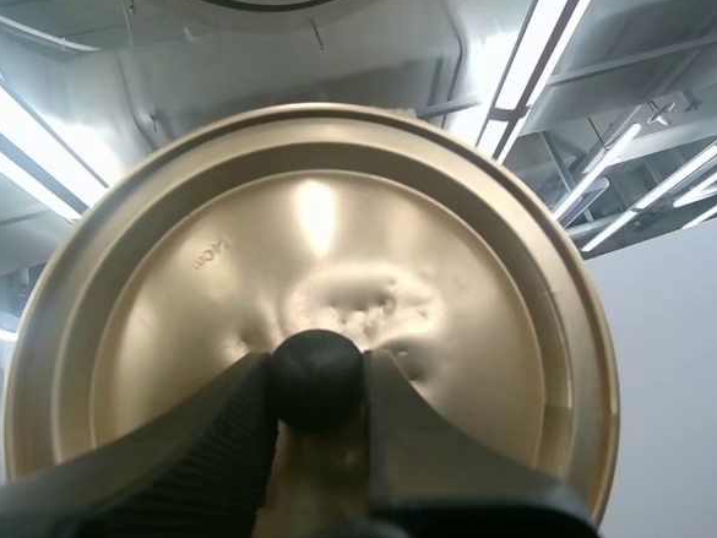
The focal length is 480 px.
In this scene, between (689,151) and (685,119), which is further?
(689,151)

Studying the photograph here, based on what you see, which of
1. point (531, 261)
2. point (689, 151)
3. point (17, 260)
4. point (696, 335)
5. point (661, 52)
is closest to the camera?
point (531, 261)

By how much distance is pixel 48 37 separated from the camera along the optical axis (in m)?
1.866

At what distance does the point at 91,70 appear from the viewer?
1760mm

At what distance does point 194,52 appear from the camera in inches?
67.66

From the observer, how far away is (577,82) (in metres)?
2.024

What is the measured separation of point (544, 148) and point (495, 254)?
3.404m

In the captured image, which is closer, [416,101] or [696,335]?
[696,335]

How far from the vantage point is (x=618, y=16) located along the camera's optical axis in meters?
1.759

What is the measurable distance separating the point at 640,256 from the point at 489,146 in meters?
1.733

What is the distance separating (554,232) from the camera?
144mm

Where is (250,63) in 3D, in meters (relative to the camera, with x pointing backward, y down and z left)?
(-1.723, -0.742, 0.387)

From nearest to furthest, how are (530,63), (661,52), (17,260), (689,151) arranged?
1. (530,63)
2. (661,52)
3. (17,260)
4. (689,151)

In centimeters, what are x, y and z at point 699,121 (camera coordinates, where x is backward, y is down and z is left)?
(-275.3, -88.5, -204.6)

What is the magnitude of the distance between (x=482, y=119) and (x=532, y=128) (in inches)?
12.87

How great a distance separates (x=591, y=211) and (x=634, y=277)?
378.6 centimetres

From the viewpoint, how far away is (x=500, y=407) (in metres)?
0.142

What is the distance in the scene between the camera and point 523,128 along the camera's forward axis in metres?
2.270

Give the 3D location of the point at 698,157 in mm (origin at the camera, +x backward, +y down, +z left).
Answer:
(-3171, -773, -2347)

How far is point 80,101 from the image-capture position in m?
1.796

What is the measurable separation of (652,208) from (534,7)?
114.50 inches

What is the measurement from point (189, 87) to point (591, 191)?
2.844 metres

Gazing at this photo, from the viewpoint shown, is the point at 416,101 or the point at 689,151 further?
the point at 689,151
